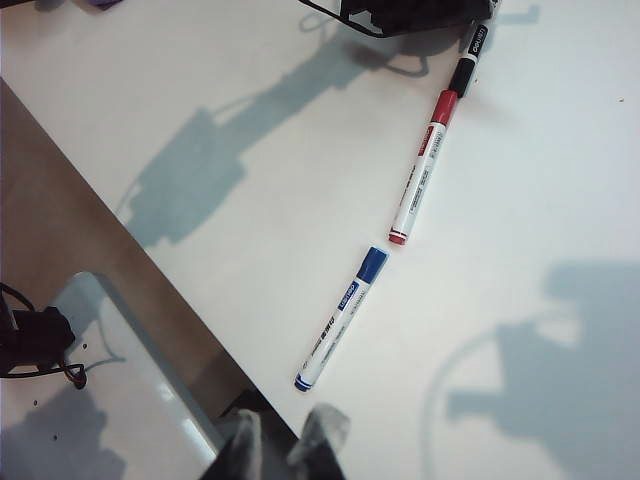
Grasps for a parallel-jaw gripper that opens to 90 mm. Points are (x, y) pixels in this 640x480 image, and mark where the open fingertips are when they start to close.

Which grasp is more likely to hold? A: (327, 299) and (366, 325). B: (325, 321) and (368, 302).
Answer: A

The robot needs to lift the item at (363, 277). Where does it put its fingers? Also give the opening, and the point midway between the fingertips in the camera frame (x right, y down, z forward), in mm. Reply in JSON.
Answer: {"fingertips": [[326, 309], [358, 330]], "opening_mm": 37, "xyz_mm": [15, 74, 416]}

